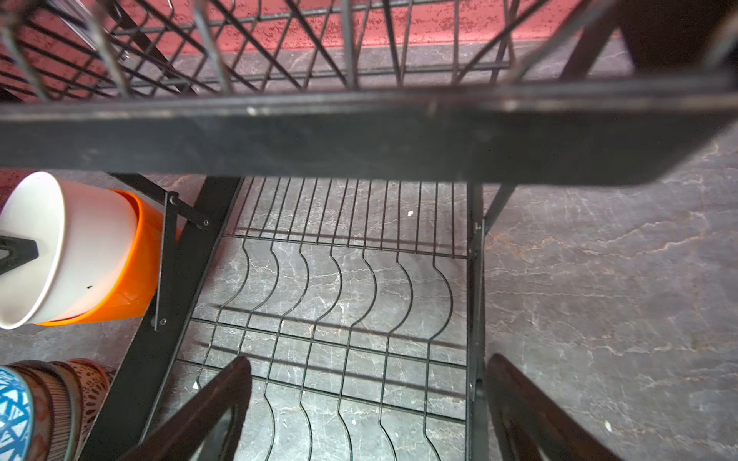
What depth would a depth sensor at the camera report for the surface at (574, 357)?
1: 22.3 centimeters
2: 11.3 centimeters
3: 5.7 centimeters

1

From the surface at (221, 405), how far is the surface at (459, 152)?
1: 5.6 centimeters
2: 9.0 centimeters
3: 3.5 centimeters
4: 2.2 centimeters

2

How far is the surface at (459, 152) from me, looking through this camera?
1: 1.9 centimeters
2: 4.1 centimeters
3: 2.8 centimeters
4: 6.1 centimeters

2

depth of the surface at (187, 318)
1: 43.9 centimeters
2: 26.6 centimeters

2

